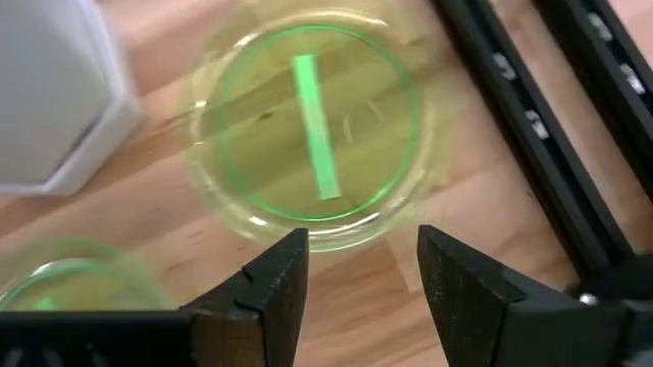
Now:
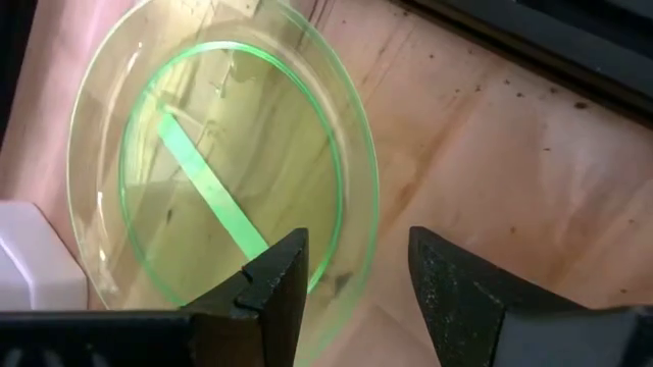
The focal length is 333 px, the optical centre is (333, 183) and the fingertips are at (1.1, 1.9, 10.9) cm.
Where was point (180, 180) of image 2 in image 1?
[292, 99]
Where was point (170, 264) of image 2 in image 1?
[244, 148]
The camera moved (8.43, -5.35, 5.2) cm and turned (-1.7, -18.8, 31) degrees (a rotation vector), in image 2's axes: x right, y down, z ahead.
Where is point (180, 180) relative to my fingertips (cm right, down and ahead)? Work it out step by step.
In image 1: (292, 99)
Lens distortion: small
With the camera's turn undone = (292, 99) rotated by (1.7, 18.8, -31) degrees = (357, 94)
Parallax in x = 357 - 180 = 177 px
Pixels from centre = 357 - 333 = 24 px
Depth = (focal length * move right - pixels from centre * move ahead) / parallax = (333 * 8.43 - 24 * 5.2) / 177 = (2807.19 - 124.8) / 177 = 2682.39 / 177 = 15.2 cm
Right of the camera = (x - centre x) * depth / focal length = (180 - 333) * 15.2 / 333 = -7.0 cm
Down from the camera = (y - centre y) * depth / focal length = (180 - 183) * 15.2 / 333 = -0.1 cm
Offset = (right, down, depth) - fingertips = (-7.0, -0.1, 15.2) - (1.1, 1.9, 10.9) = (-8.1, -2.0, 4.3) cm
Is that point where the fingertips would close? no
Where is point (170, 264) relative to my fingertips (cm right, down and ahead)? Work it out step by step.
In image 1: (244, 148)
Lens distortion: small
With the camera's turn undone = (244, 148) rotated by (1.7, 18.8, -31) degrees = (343, 161)
Parallax in x = 343 - 170 = 173 px
Pixels from centre = 343 - 333 = 10 px
Depth = (focal length * move right - pixels from centre * move ahead) / parallax = (333 * 8.43 - 10 * 5.2) / 173 = (2807.19 - 52) / 173 = 2755.19 / 173 = 15.9 cm
Right of the camera = (x - centre x) * depth / focal length = (170 - 333) * 15.9 / 333 = -7.8 cm
Down from the camera = (y - centre y) * depth / focal length = (264 - 183) * 15.9 / 333 = 3.9 cm
Offset = (right, down, depth) - fingertips = (-7.8, 3.9, 15.9) - (1.1, 1.9, 10.9) = (-8.9, 2.0, 5.0) cm
Is that point where the fingertips would close? no
